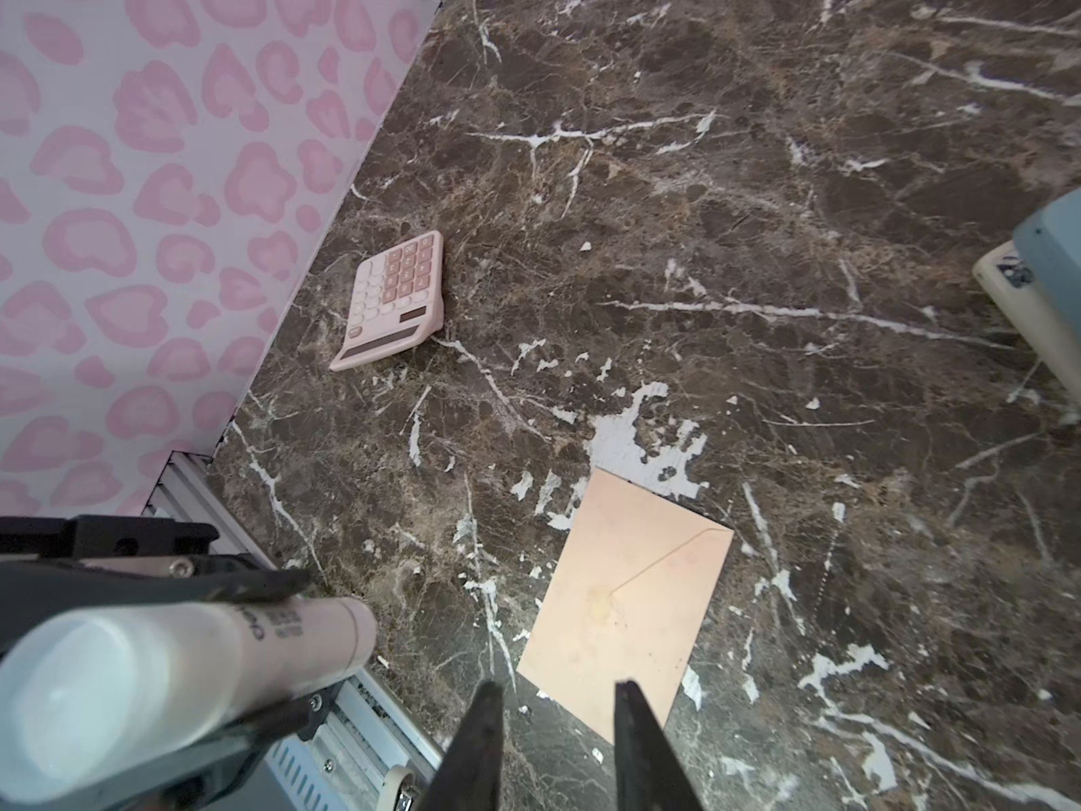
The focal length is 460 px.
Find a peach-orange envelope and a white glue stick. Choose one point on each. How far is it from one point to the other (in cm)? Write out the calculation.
Peach-orange envelope: at (627, 603), depth ~ 33.0 cm
White glue stick: at (177, 688), depth ~ 7.8 cm
Difference across the image ~ 14.7 cm
Depth difference = 33.0 - 7.8 = 25.2 cm
Straight-line distance = sqrt(difference across the image**2 + depth difference**2) = sqrt(14.7**2 + 25.2**2) = 29.2 cm
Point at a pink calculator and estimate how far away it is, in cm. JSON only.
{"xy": [393, 300], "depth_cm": 47.7}
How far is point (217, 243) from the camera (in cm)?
57.5
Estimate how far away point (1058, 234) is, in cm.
23.0
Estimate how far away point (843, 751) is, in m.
0.267
